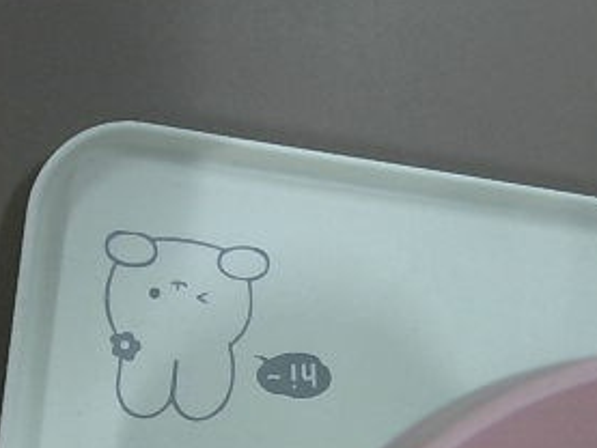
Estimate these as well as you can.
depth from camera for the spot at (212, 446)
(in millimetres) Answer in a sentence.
Looking through the camera, the spot at (212, 446) is about 343 millimetres away.
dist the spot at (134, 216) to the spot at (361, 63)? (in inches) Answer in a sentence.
The vector from the spot at (134, 216) to the spot at (361, 63) has a length of 4.1 inches.
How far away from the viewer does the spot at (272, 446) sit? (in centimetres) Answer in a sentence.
The spot at (272, 446) is at a depth of 35.2 centimetres.
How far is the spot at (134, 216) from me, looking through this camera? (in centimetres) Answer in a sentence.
From the lens, the spot at (134, 216) is about 33.6 centimetres away.
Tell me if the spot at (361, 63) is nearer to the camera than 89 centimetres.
Yep
